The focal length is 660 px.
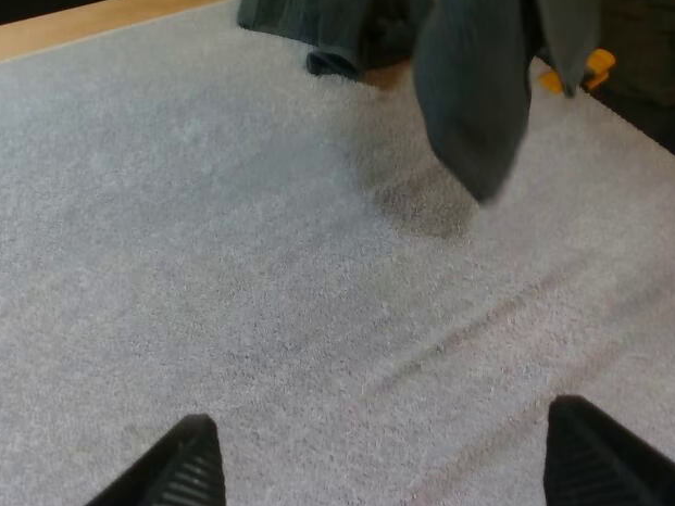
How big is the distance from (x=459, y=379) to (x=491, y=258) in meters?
0.12

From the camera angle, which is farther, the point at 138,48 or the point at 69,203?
the point at 138,48

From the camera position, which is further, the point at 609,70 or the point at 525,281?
the point at 609,70

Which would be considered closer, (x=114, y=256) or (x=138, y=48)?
(x=114, y=256)

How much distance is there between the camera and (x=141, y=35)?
0.64 meters

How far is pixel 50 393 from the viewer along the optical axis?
39.4cm

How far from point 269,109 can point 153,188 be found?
138mm

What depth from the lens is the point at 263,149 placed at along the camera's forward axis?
559 millimetres

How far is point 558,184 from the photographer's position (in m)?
0.58

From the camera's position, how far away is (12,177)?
19.79 inches

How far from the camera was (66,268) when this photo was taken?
454 millimetres

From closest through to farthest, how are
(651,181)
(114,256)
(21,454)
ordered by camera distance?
(21,454), (114,256), (651,181)

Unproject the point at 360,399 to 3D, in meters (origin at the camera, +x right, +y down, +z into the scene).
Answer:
(0.014, 0.092, 0.416)

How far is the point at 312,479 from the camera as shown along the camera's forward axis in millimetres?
379

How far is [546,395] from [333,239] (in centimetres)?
18.8

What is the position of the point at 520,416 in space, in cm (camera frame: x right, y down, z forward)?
(11.7, 10.5, 42.3)

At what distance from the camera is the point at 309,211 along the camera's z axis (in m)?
0.52

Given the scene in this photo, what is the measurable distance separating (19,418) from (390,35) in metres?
0.47

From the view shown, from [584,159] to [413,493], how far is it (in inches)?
14.66

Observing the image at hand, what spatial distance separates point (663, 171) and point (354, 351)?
37.2cm

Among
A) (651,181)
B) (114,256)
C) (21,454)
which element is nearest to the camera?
(21,454)

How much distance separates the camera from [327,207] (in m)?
0.52

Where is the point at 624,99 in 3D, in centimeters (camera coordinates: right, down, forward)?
(29.8, -16.0, 69.1)
